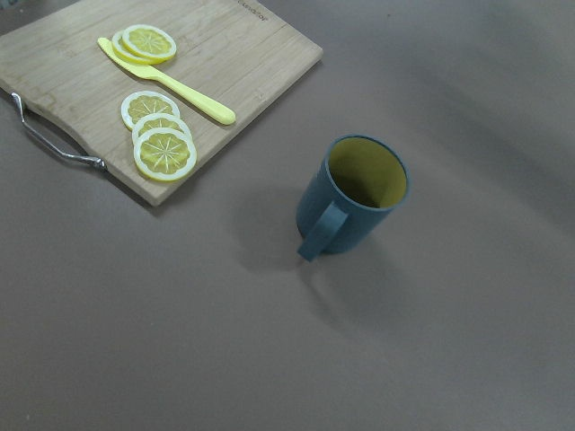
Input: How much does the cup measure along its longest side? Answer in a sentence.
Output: It measures roughly 12.1 cm.
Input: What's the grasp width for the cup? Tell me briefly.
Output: Something like 7.2 cm.
